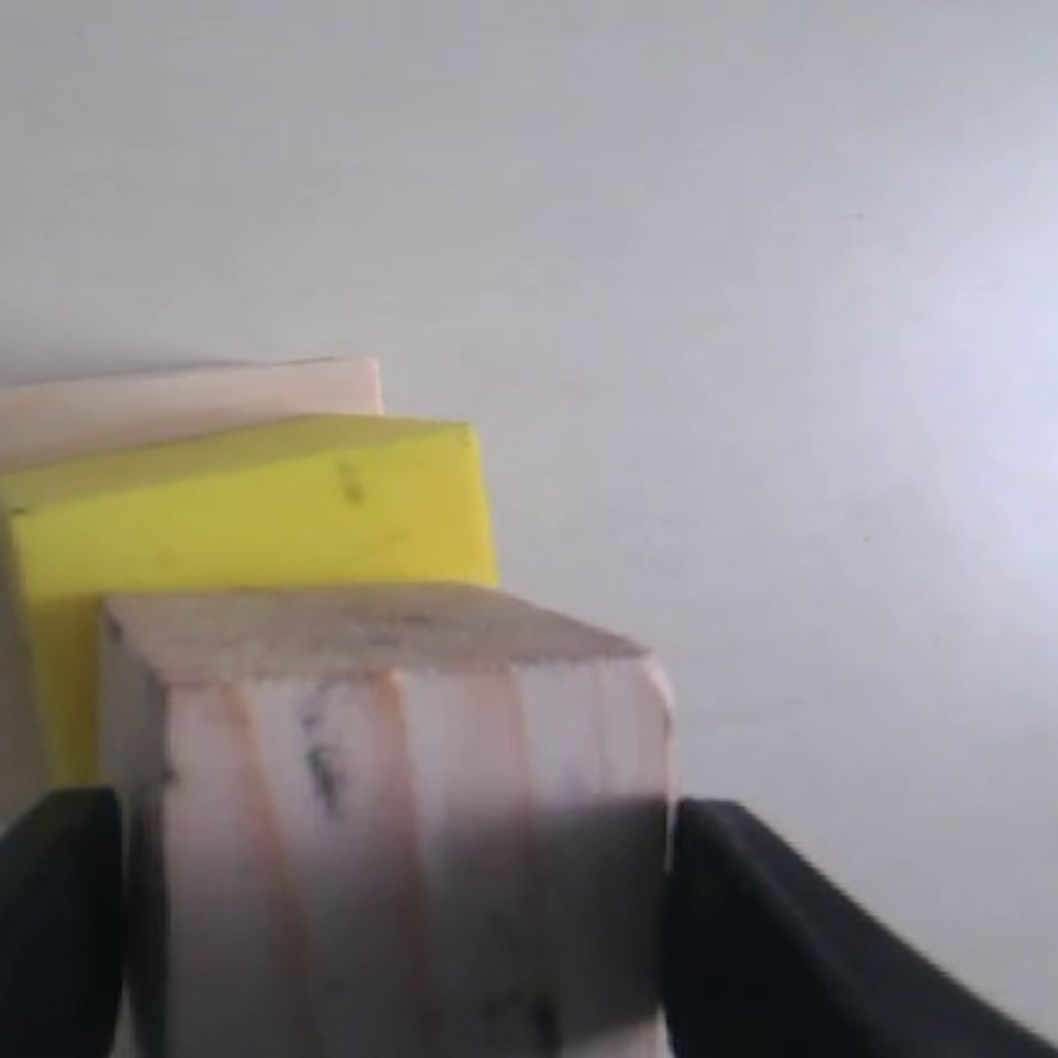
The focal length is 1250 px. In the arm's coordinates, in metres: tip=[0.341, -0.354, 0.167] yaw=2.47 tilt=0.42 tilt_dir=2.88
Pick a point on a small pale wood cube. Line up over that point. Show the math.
Small pale wood cube: pixel (395, 789)
Going straight down, the gripper lands at: (412, 887)
Gap right in the image ≈ -0.006 m
Gap up in the image ≈ 0.014 m
Image right, in the arm's axes = (cos(yaw), sin(yaw)) = (cos(2.47), sin(2.47)) = (-0.783, 0.622)
Image up, in the arm's axes = (-sin(yaw), cos(yaw)) = (-0.622, -0.783)
Move = gap right × image right + gap up × image up = -0.006 × (-0.783, 0.622) + 0.014 × (-0.622, -0.783) = (-0.004, -0.015) m
Goal = tip + move = (0.341, -0.354) + (-0.004, -0.015) = (0.337, -0.369) m
Distance to move = √((-0.004)² + (-0.015)²) = 0.016 m
Already lined up (within 0.02 m)? 0.016 < 0.02, so yes
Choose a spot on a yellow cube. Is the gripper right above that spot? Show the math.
Yellow cube: pixel (316, 497)
Going straight down, the gripper lands at: (412, 887)
Gap right in the image ≈ 0.006 m (as if seen from straight overhead; perspective puts the point's pixel left of the landing spot)
Gap up in the image ≈ 0.031 m
Image right, in the arm's axes = (cos(yaw), sin(yaw)) = (cos(2.47), sin(2.47)) = (-0.783, 0.622)
Image up, in the arm's axes = (-sin(yaw), cos(yaw)) = (-0.622, -0.783)
Move = gap right × image right + gap up × image up = 0.006 × (-0.783, 0.622) + 0.031 × (-0.622, -0.783) = (-0.024, -0.021) m
Goal = tip + move = (0.341, -0.354) + (-0.024, -0.021) = (0.317, -0.375) m
Distance to move = √((-0.024)² + (-0.021)²) = 0.032 m
Lined up (within 0.02 m)? 0.032 ≥ 0.02, so no
